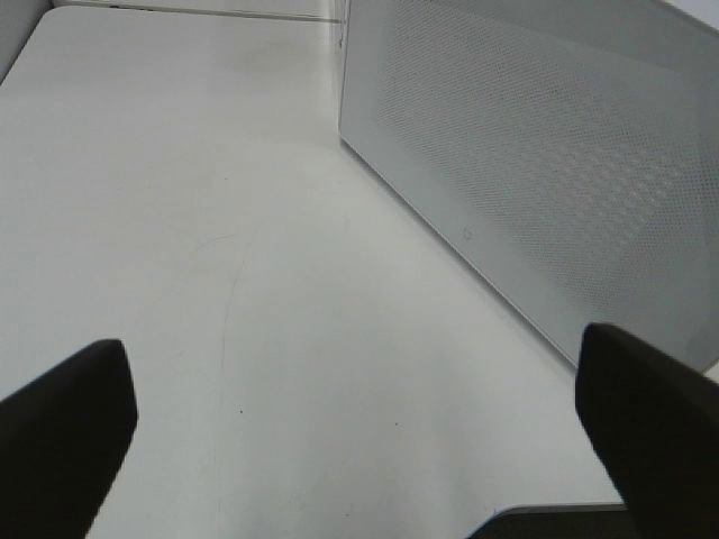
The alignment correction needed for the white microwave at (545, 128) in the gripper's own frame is 4.5 inches right and 0.8 inches up.
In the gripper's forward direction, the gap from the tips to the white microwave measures 9.1 inches.
